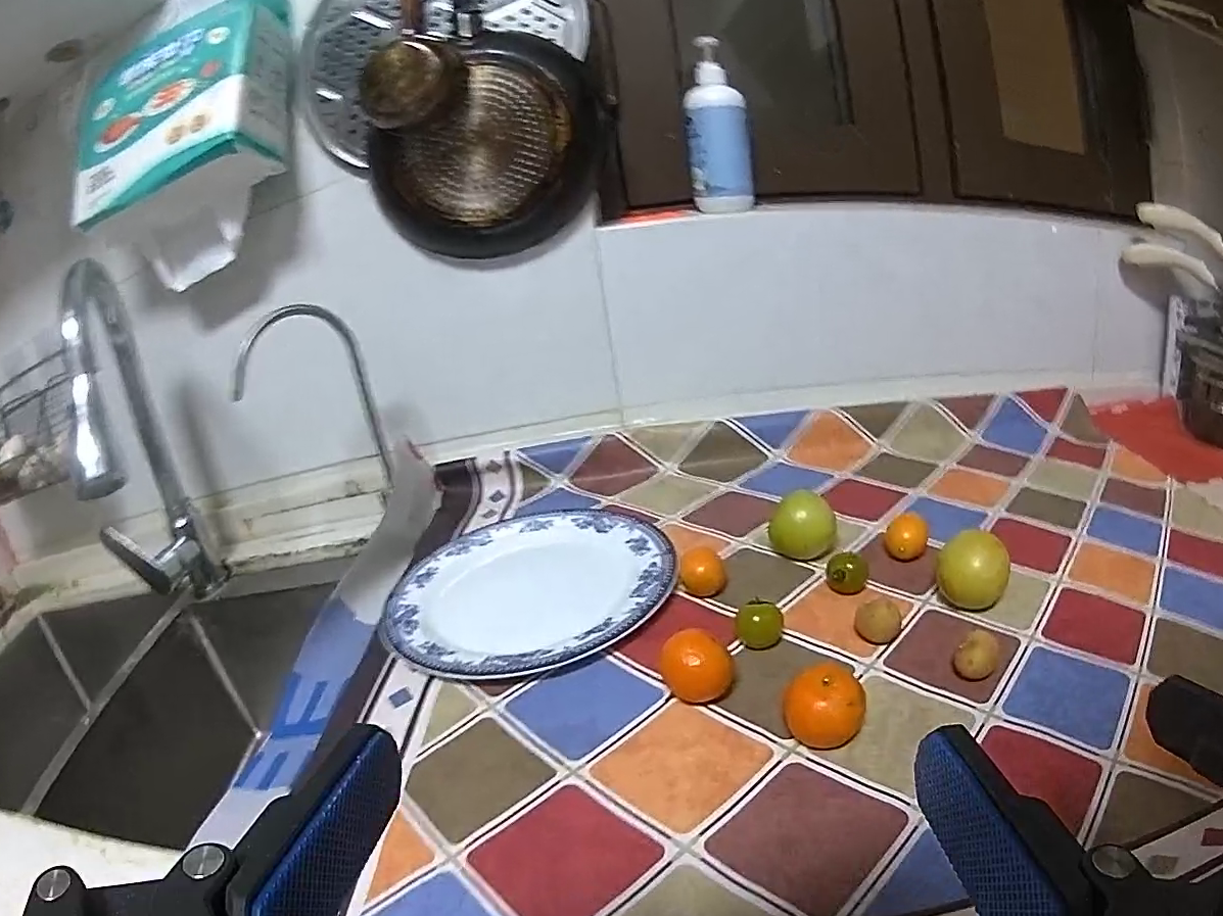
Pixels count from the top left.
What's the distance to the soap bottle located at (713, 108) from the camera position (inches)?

19.3 inches.

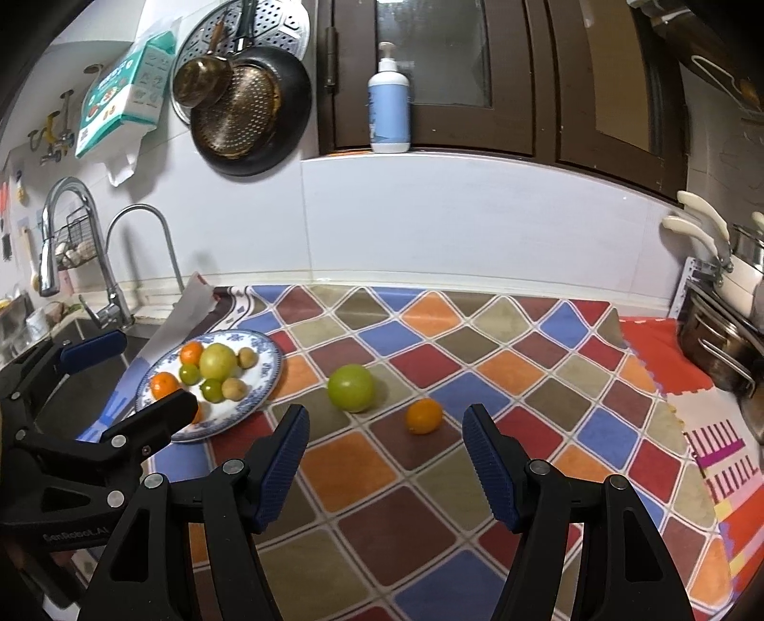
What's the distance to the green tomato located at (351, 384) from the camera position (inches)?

11.0 inches.

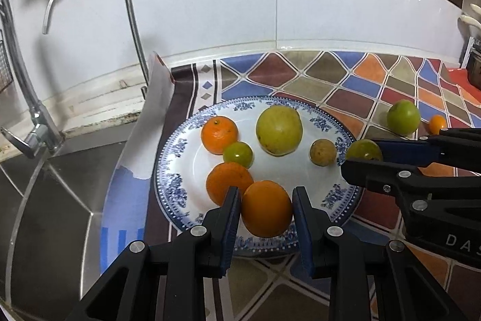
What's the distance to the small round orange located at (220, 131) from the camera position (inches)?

8.3 inches.

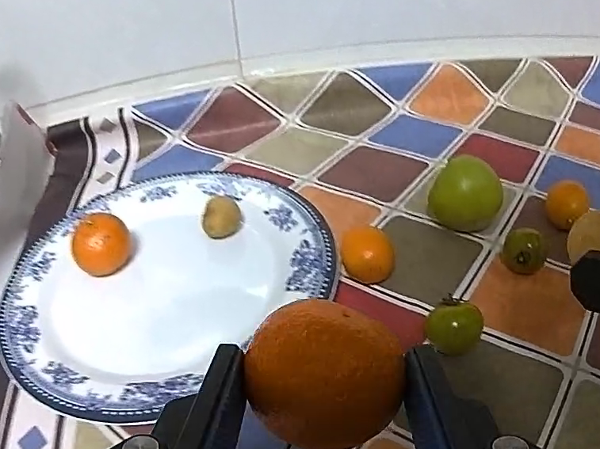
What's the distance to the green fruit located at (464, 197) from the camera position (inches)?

11.7 inches.

